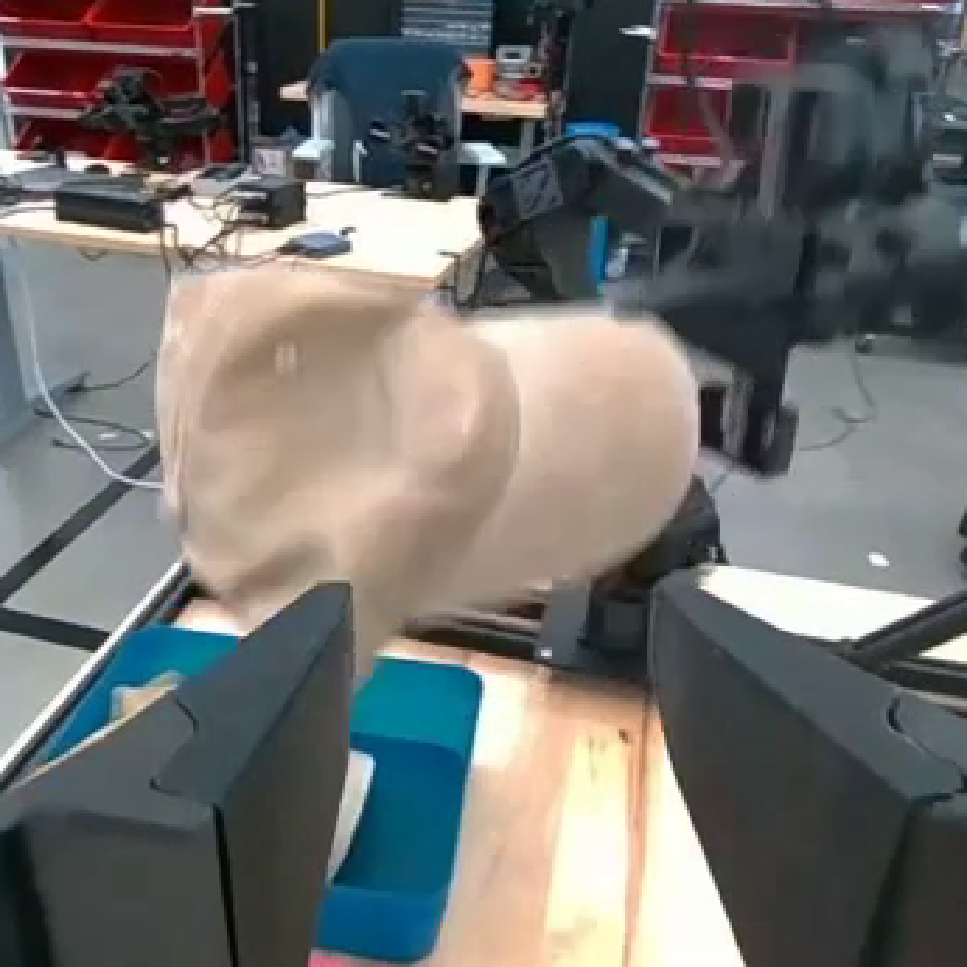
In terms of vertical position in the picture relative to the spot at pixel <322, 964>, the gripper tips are further up.
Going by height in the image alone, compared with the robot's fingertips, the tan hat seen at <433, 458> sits higher.
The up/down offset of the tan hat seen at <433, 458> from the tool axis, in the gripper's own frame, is 1.7 inches down.
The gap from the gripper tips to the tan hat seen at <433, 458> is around 7.5 inches.
